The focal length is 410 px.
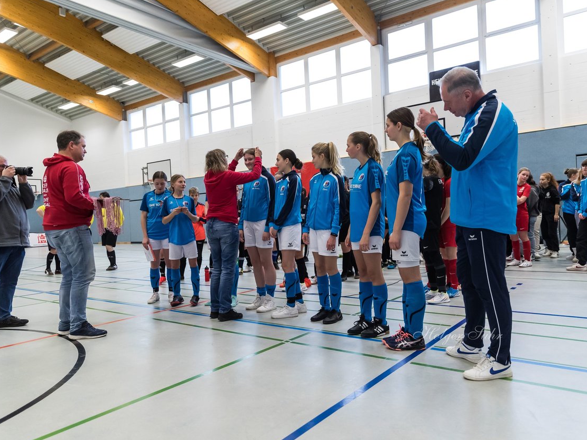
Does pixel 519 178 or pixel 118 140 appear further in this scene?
pixel 118 140

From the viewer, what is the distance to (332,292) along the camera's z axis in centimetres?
386

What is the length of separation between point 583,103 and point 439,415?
1184 centimetres

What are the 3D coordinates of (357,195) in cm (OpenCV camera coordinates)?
(50, -19, 326)

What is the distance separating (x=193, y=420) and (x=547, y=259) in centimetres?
835

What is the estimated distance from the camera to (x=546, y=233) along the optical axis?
28.5 feet

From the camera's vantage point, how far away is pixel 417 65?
1316 centimetres

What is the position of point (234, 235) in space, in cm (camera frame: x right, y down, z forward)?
(-60, 16, 414)

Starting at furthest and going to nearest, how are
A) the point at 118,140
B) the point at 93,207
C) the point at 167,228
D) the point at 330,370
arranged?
1. the point at 118,140
2. the point at 167,228
3. the point at 93,207
4. the point at 330,370

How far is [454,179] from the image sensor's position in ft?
8.28

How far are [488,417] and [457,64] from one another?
12.5m

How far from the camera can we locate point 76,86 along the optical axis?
19.1m

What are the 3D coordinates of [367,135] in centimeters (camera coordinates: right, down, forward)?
(59, -67, 328)

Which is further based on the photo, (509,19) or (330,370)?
(509,19)

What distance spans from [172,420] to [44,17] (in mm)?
15549

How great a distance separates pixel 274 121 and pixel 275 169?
2.64m

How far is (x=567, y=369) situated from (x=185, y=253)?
156 inches

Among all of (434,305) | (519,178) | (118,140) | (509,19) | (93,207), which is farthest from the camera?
(118,140)

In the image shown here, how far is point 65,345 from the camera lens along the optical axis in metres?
3.44

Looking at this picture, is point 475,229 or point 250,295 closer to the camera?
point 475,229

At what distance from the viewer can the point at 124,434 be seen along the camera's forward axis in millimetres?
1904

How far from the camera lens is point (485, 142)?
2.23 metres

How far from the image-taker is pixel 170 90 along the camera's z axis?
59.5 ft
